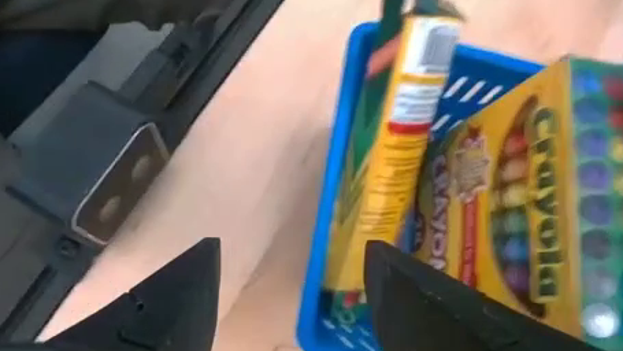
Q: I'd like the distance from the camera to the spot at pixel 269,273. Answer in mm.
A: Approximately 189 millimeters.
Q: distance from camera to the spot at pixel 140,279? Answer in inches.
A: Around 7.0 inches.
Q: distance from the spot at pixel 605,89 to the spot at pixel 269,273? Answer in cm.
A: 13.1 centimeters or so.
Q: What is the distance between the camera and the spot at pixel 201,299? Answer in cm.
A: 8.0 centimeters or so.
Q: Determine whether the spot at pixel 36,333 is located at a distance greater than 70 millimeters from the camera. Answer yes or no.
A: Yes.
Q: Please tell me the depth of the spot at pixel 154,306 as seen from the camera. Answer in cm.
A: The depth is 6.7 centimeters.
